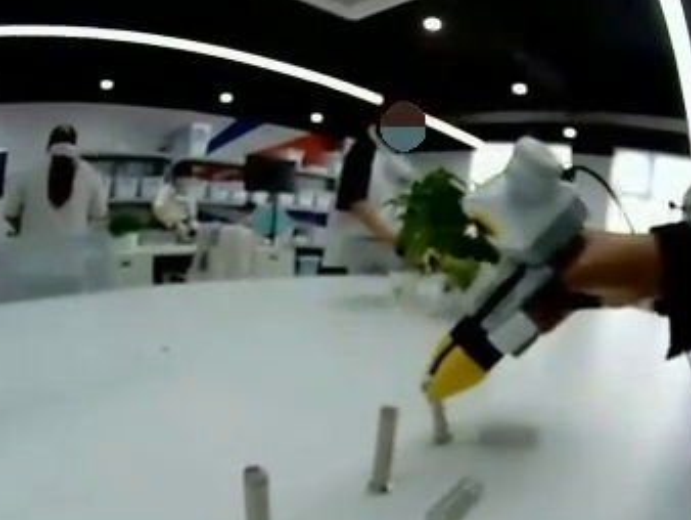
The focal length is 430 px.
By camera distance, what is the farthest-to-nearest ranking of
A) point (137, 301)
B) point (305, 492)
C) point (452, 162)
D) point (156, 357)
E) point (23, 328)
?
1. point (452, 162)
2. point (137, 301)
3. point (23, 328)
4. point (156, 357)
5. point (305, 492)

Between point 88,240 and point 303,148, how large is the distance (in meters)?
4.806

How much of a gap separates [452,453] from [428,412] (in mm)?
81

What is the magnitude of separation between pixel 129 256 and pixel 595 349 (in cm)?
283.5

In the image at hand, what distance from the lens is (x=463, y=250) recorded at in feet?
2.998

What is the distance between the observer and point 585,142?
4665 millimetres

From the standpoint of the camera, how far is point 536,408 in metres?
0.416

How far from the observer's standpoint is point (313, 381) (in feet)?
1.516

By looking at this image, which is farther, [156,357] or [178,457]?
[156,357]

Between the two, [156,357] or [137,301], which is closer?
[156,357]

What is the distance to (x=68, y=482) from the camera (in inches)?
8.73

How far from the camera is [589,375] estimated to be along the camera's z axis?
0.552 metres

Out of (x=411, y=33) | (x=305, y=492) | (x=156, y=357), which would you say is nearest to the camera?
(x=305, y=492)

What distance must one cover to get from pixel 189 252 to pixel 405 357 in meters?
2.783

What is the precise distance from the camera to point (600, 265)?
271mm

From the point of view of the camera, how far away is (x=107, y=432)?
30.0 cm

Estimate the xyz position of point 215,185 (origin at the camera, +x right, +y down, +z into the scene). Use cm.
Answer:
(-146.2, -88.9, 474.2)

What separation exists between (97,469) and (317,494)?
162mm

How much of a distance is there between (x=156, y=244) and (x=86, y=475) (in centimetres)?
334.4

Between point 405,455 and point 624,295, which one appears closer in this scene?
point 624,295

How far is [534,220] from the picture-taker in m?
0.279

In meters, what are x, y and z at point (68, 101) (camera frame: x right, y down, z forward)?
(-3.152, -2.005, 4.017)

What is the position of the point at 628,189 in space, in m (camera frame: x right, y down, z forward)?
(3.203, -1.000, 4.235)
